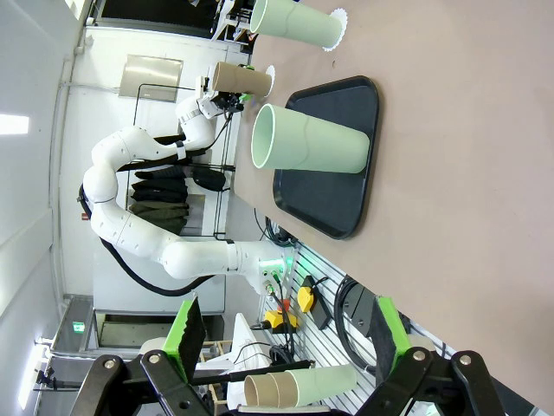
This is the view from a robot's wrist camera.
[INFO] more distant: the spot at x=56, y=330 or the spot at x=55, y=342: The spot at x=56, y=330.
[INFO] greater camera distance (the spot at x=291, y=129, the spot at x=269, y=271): The spot at x=269, y=271.
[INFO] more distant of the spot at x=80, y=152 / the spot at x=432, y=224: The spot at x=80, y=152.
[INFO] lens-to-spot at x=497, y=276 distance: 25.2 centimeters.
